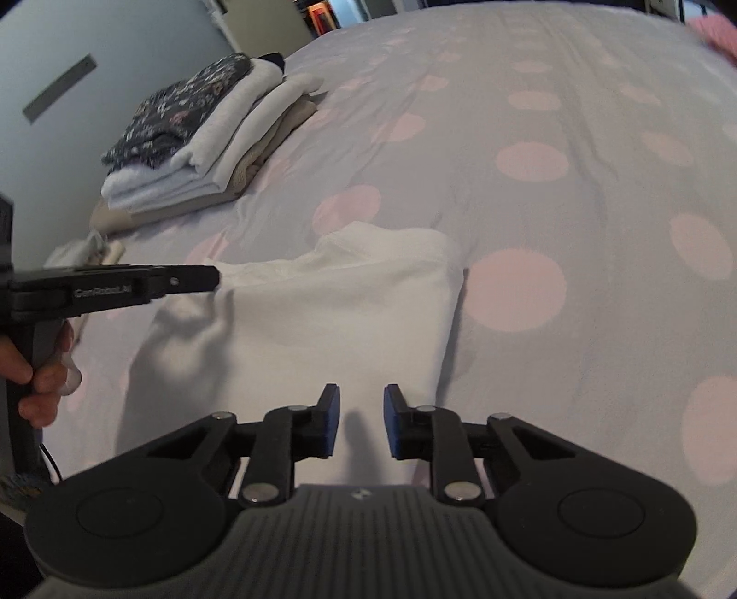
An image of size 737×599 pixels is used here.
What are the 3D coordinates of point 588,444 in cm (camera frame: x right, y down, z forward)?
(11.8, 7.1, 14.4)

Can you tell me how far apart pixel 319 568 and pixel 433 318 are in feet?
0.517

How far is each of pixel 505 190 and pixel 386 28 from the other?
0.973 m

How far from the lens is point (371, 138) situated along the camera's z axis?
37.9 centimetres

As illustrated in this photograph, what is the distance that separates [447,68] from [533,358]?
51.0 cm

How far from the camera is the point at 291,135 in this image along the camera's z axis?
1.539ft

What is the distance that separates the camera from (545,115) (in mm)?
304

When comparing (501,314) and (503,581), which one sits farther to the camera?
(501,314)

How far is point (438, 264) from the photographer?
197mm

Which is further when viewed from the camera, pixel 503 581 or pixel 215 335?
pixel 215 335

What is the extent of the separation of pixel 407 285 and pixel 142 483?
171mm

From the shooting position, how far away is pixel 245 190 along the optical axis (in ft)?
1.328

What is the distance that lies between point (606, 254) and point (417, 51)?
24.46 inches

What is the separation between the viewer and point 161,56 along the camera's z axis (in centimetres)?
115.6

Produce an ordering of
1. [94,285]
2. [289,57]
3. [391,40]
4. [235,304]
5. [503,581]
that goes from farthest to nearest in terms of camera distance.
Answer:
[289,57] > [391,40] > [235,304] > [94,285] > [503,581]

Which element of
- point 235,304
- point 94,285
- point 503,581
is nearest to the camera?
point 503,581

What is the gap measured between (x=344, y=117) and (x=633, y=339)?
457 millimetres

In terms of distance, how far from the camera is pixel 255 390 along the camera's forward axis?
0.616ft

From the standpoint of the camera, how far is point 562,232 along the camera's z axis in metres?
0.218

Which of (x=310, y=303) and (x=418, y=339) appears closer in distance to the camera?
(x=418, y=339)

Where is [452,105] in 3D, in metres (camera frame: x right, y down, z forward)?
(0.111, -0.260, 0.370)

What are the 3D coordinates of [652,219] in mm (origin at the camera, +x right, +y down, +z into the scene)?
(228, -72, 193)

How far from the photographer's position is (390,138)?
363 millimetres
